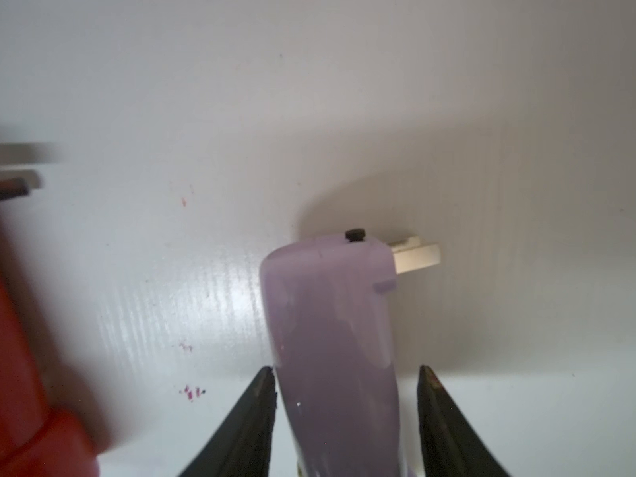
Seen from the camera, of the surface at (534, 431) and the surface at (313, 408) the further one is the surface at (534, 431).
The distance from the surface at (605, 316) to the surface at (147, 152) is 7 inches.
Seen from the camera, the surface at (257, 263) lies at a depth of 4 inches.
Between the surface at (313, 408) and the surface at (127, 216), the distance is 3 inches.
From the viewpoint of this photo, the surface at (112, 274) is 4 inches away.
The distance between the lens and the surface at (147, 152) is 4 inches.
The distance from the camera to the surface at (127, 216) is 4 inches.
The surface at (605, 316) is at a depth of 4 inches.
